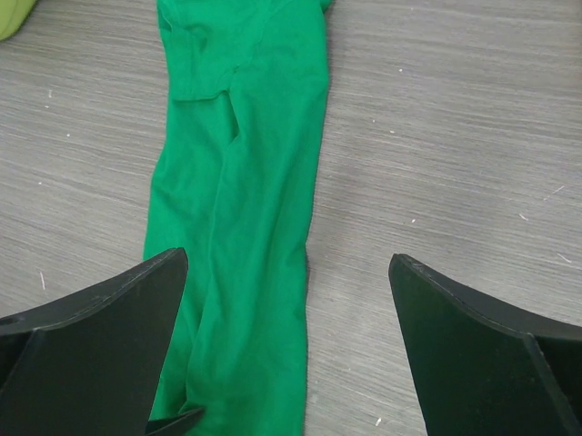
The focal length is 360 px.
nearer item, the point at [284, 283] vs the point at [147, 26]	The point at [284, 283].
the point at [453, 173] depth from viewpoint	13.2 inches.
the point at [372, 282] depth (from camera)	13.6 inches.
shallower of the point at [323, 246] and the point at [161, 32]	The point at [323, 246].
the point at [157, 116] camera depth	16.6 inches.
